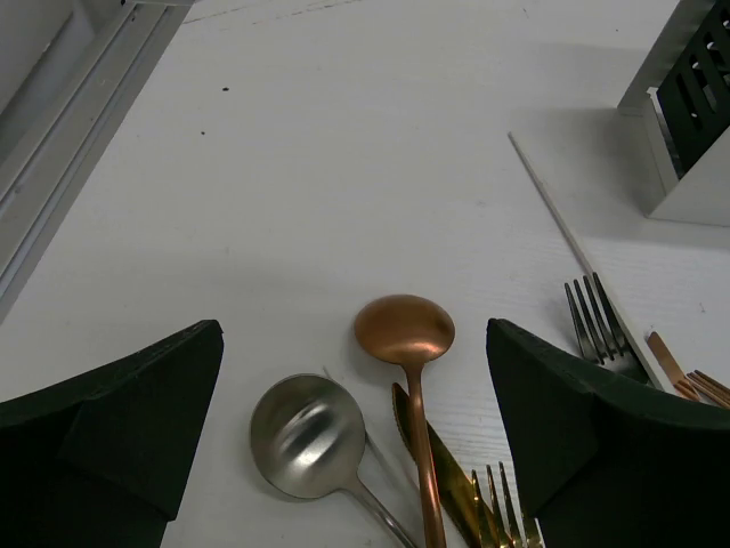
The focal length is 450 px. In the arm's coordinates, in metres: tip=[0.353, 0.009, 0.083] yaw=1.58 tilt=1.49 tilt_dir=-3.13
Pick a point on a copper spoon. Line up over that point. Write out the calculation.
Copper spoon: pixel (405, 331)
Spot straight below the gripper: (352, 391)
Offset right in the image ≈ 0.024 m
Offset up in the image ≈ 0.029 m
Image right, in the arm's axes = (cos(yaw), sin(yaw)) = (cos(1.58), sin(1.58)) = (-0.009, 1.000)
Image up, in the arm's axes = (-sin(yaw), cos(yaw)) = (-1.000, -0.009)
Move = offset right × image right + offset up × image up = 0.024 × (-0.009, 1.000) + 0.029 × (-1.000, -0.009) = (-0.029, 0.024) m
New position = tip + move = (0.353, 0.009) + (-0.029, 0.024) = (0.324, 0.033) m
Length of the move = √((-0.029)² + 0.024²) = 0.038 m
Lined up already (within 0.02 m)? 0.038 ≥ 0.02, so no
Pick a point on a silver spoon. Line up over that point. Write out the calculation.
Silver spoon: pixel (299, 434)
Spot straight below the gripper: (352, 391)
Offset right in the image ≈ -0.021 m
Offset up in the image ≈ -0.020 m
Image right, in the arm's axes = (cos(yaw), sin(yaw)) = (cos(1.58), sin(1.58)) = (-0.009, 1.000)
Image up, in the arm's axes = (-sin(yaw), cos(yaw)) = (-1.000, -0.009)
Move = offset right × image right + offset up × image up = -0.021 × (-0.009, 1.000) + (-0.020) × (-1.000, -0.009) = (0.020, -0.021) m
New position = tip + move = (0.353, 0.009) + (0.020, -0.021) = (0.373, -0.012) m
Length of the move = √(0.020² + (-0.021)²) = 0.029 m
Lined up already (within 0.02 m)? 0.029 ≥ 0.02, so no
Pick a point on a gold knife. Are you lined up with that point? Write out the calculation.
Gold knife: pixel (439, 468)
Spot straight below the gripper: (352, 391)
Offset right in the image ≈ 0.038 m
Offset up in the image ≈ -0.029 m
Image right, in the arm's axes = (cos(yaw), sin(yaw)) = (cos(1.58), sin(1.58)) = (-0.009, 1.000)
Image up, in the arm's axes = (-sin(yaw), cos(yaw)) = (-1.000, -0.009)
Move = offset right × image right + offset up × image up = 0.038 × (-0.009, 1.000) + (-0.029) × (-1.000, -0.009) = (0.029, 0.038) m
New position = tip + move = (0.353, 0.009) + (0.029, 0.038) = (0.382, 0.047) m
Length of the move = √(0.029² + 0.038²) = 0.048 m
Lined up (within 0.02 m)? 0.048 ≥ 0.02, so no
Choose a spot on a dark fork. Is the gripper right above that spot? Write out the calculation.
Dark fork: pixel (599, 331)
Spot straight below the gripper: (352, 391)
Offset right in the image ≈ 0.125 m
Offset up in the image ≈ 0.035 m
Image right, in the arm's axes = (cos(yaw), sin(yaw)) = (cos(1.58), sin(1.58)) = (-0.009, 1.000)
Image up, in the arm's axes = (-sin(yaw), cos(yaw)) = (-1.000, -0.009)
Move = offset right × image right + offset up × image up = 0.125 × (-0.009, 1.000) + 0.035 × (-1.000, -0.009) = (-0.036, 0.125) m
New position = tip + move = (0.353, 0.009) + (-0.036, 0.125) = (0.317, 0.134) m
Length of the move = √((-0.036)² + 0.125²) = 0.130 m
Lined up (within 0.02 m)? 0.130 ≥ 0.02, so no
